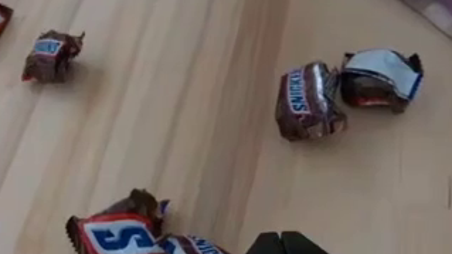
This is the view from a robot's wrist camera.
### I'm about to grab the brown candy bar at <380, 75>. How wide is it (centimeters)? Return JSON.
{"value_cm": 2.7}

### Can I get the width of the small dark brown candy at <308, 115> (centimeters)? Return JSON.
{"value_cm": 2.9}

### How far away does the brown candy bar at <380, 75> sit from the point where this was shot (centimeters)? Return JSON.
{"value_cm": 21.9}

